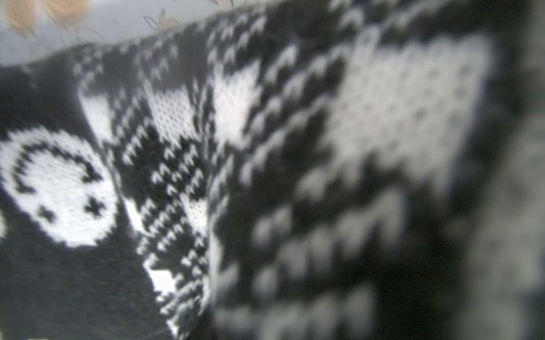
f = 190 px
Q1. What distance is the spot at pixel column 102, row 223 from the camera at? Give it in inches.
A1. 3.0 in

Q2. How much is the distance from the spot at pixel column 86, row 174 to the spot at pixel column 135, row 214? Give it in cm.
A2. 2.1 cm

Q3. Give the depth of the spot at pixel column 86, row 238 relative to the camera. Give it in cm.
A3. 7.5 cm

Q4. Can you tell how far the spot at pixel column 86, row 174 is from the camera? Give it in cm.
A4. 7.0 cm

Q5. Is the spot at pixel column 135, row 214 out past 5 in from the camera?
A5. no

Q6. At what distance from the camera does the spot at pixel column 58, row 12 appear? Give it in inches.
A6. 4.7 in

